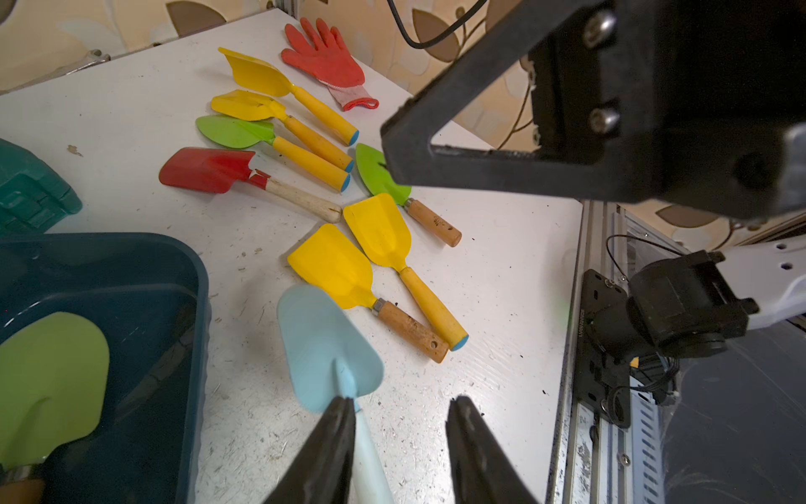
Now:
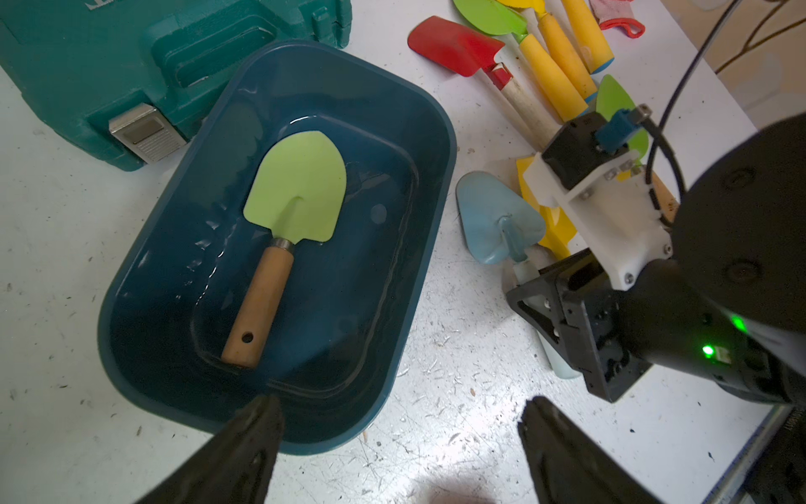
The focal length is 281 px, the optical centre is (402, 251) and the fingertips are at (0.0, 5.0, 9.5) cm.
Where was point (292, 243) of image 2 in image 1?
[37, 463]
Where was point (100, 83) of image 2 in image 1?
out of view
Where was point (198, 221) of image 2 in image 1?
out of view
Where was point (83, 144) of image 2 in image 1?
out of view
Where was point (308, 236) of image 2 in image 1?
[65, 439]
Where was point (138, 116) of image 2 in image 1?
out of view
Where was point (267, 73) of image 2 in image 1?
out of view
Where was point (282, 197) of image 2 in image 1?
[16, 411]
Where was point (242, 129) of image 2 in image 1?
out of view
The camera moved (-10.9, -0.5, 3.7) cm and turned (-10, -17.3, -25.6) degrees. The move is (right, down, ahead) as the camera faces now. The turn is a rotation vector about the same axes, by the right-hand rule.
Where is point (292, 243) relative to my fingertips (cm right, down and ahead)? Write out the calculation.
In image 1: (37, 463)
Lens distortion: small
Corrected for the turn = (37, 463) rotated by (10, 17.3, 25.6) degrees = (189, 248)
Disparity in x = 189 - 292 = -103 px
Pixels from centre = 189 - 402 = -213 px
Depth = (focal length * move right - pixels from centre * move ahead) / disparity = (281 * (-10.9) - (-213) * 3.7) / (-103) = (-3062.9 - (-788.1)) / (-103) = -2274.8 / (-103) = 22.1 cm
Right of the camera = (x - centre x) * depth / focal length = (292 - 402) * 22.1 / 281 = -8.7 cm
Down from the camera = (y - centre y) * depth / focal length = (243 - 251) * 22.1 / 281 = -0.6 cm
From the fingertips = (right, down, depth) - fingertips = (-8.7, -0.6, 22.1) - (0.0, 5.0, 9.5) = (-8.7, -5.6, 12.6) cm
Between the fingers? no
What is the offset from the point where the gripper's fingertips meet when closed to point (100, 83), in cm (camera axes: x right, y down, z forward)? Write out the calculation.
In image 1: out of view, so can't triangulate
Estimated depth ≈ 18.6 cm
Right of the camera ≈ -20.0 cm
Down from the camera ≈ -10.4 cm
From the fingertips = (right, down, depth) - fingertips = (-20.0, -10.4, 18.6) - (0.0, 5.0, 9.5) = (-20.0, -15.4, 9.1) cm
Between the fingers? no
